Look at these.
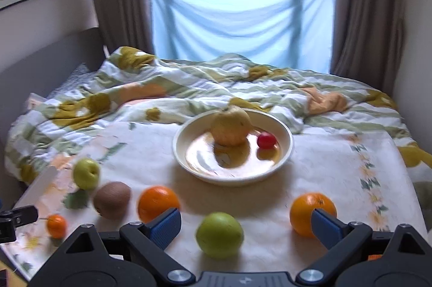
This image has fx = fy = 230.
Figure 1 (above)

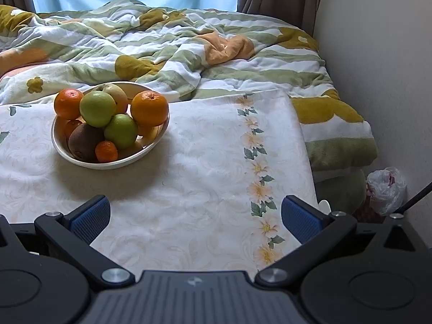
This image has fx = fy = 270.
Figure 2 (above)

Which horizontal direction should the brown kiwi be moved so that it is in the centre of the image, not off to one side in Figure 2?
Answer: Right
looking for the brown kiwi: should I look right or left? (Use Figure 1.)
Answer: Left
